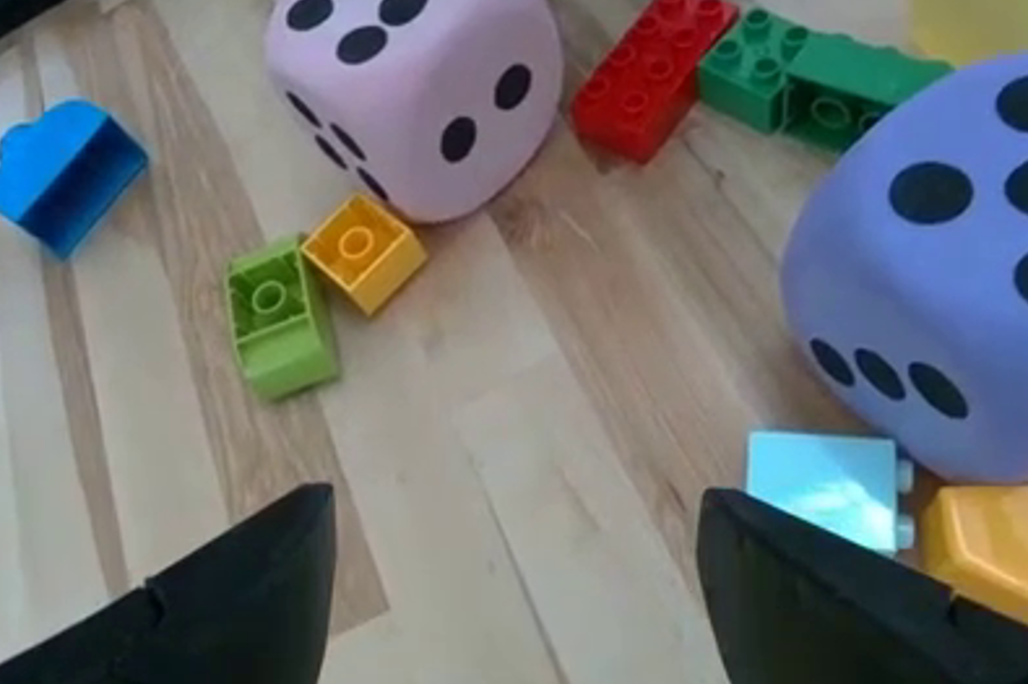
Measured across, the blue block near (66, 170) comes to 2.2 inches.
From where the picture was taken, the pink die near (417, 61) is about 10.4 inches away.
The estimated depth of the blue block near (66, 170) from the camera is 14.5 inches.
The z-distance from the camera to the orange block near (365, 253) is 12.1 inches.
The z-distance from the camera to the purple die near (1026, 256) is 7.1 inches.
